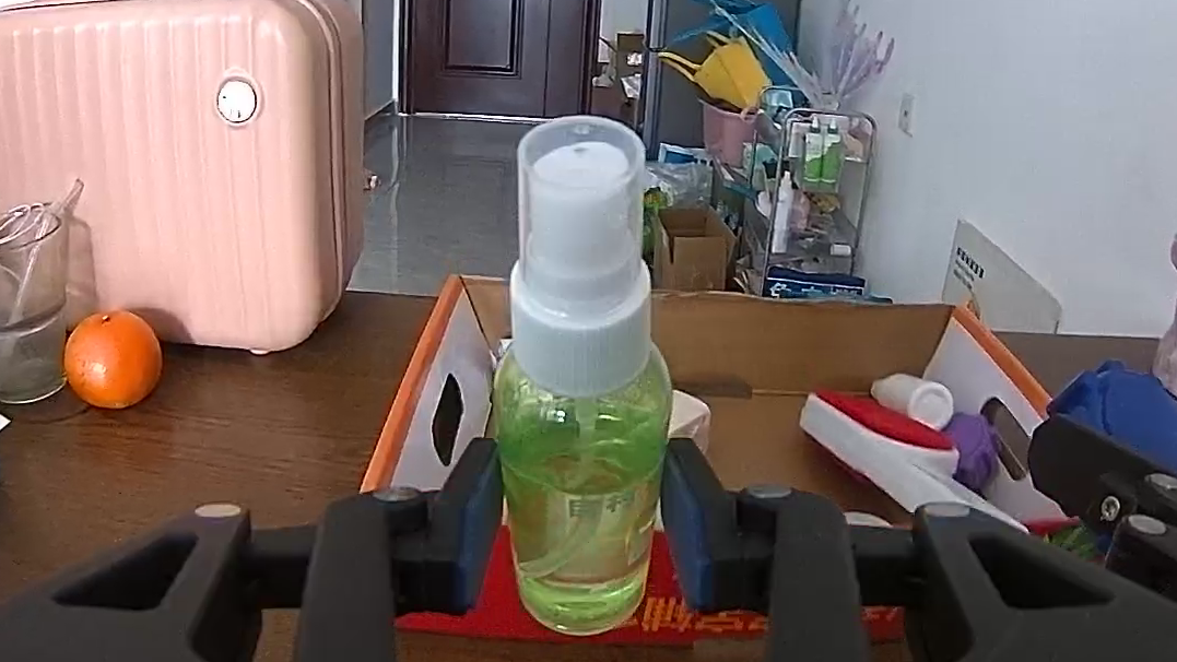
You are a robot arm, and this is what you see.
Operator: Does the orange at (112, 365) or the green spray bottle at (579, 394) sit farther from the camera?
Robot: The orange
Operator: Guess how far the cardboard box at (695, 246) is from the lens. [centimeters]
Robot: 230.2 centimeters
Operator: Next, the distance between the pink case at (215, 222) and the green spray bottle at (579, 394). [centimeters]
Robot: 42.3 centimeters
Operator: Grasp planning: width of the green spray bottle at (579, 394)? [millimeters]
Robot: 27 millimeters
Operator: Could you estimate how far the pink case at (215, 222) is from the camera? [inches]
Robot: 18.7 inches
